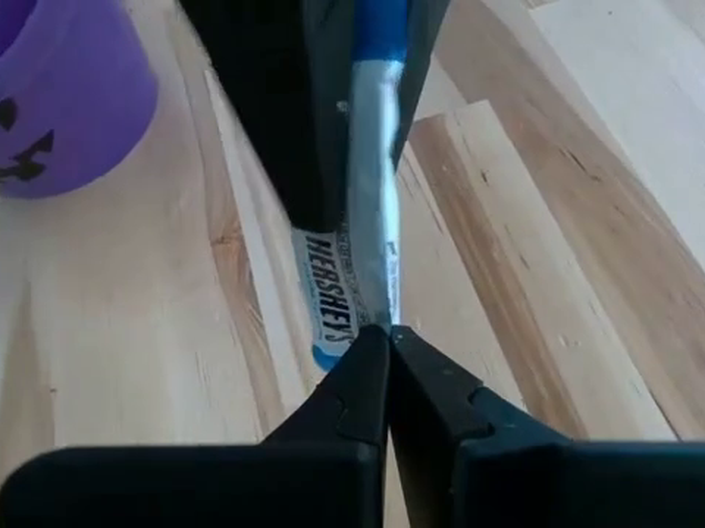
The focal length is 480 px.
Query: Which is more close to camera, the spot at pixel (658, 181) or the spot at pixel (342, 310)?
[A] the spot at pixel (658, 181)
[B] the spot at pixel (342, 310)
Result: B
Query: How far from the camera would you say the spot at pixel (599, 40) is?
[A] 8.9 cm
[B] 17.4 cm
[C] 24.4 cm
[D] 12.4 cm
Result: C
Query: Based on this photo, what's the distance between the spot at pixel (342, 310) and the spot at pixel (626, 404)?
[A] 6.5 cm
[B] 24.1 cm
[C] 12.5 cm
Result: C
